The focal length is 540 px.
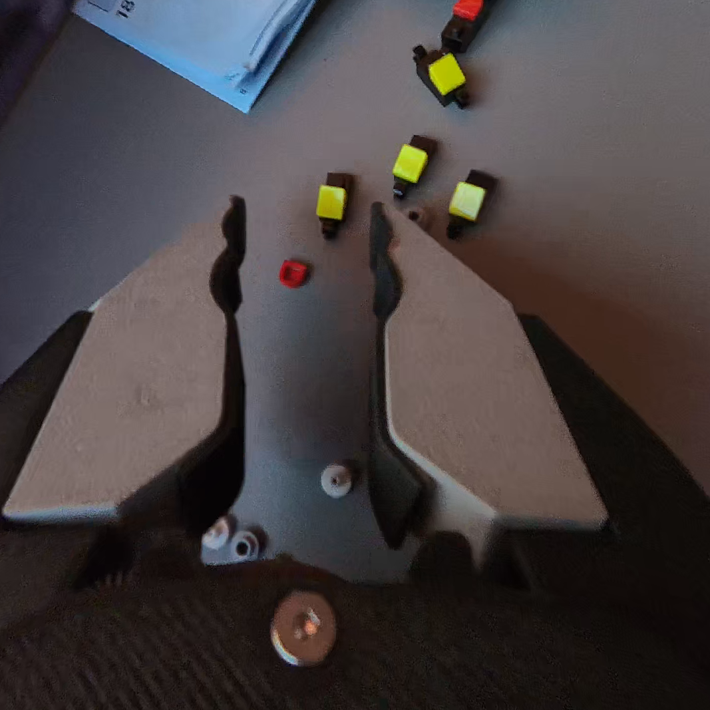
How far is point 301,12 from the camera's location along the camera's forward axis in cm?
16.9

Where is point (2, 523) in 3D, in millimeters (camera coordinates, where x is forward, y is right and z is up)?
(64, -41, -19)

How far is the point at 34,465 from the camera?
0.227 feet

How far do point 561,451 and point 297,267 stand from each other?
0.103 m

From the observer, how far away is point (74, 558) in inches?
2.43

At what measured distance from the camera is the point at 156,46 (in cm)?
18.0

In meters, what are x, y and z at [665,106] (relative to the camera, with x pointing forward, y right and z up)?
(0.157, 0.092, 0.075)

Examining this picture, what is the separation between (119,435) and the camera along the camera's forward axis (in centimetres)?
7.3

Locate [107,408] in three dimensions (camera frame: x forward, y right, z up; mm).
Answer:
(76, -35, -7)

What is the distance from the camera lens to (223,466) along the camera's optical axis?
75 mm

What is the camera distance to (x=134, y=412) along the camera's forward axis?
0.076 m

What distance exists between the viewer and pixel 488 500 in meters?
0.070

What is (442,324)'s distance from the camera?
0.093 meters
